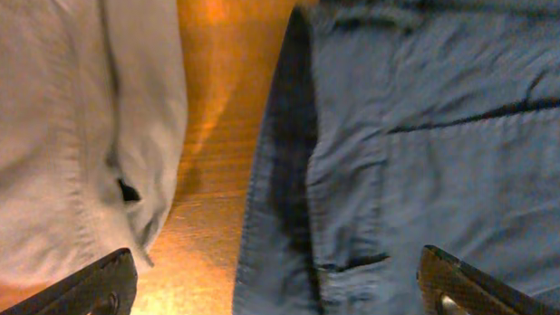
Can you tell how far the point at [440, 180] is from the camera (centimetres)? 18.3cm
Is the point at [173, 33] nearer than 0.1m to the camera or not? no
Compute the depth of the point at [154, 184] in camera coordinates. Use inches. 6.0in
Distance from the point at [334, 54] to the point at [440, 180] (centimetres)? 10.2cm
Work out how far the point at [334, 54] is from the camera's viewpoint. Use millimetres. 166mm
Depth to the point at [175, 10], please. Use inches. 6.0in
